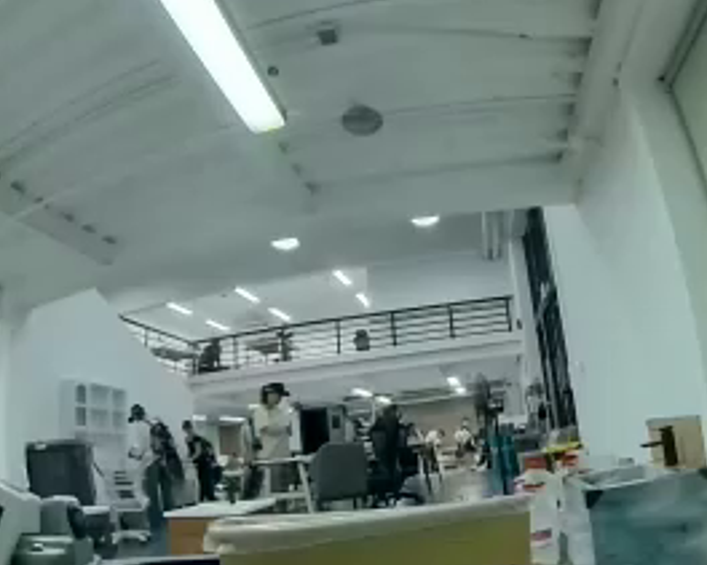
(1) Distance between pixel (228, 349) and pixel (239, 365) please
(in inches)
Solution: Roughly 10.8 inches.
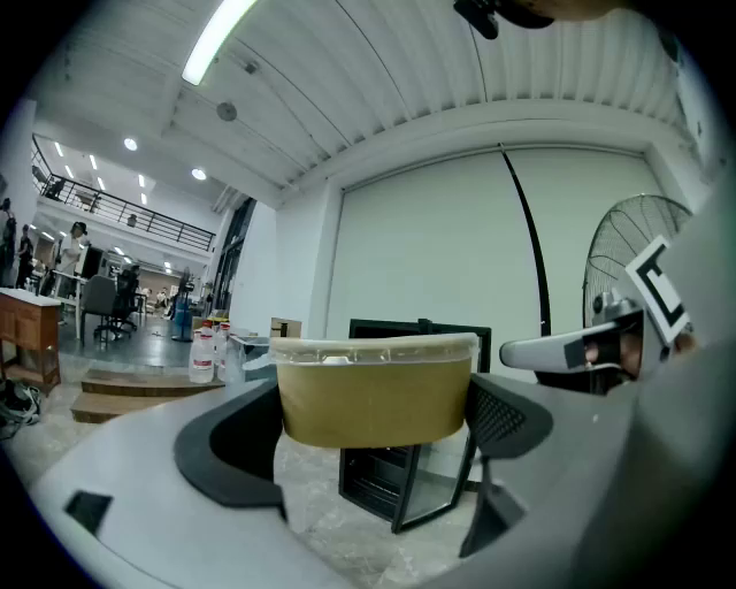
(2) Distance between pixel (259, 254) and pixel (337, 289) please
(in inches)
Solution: Roughly 62.1 inches.
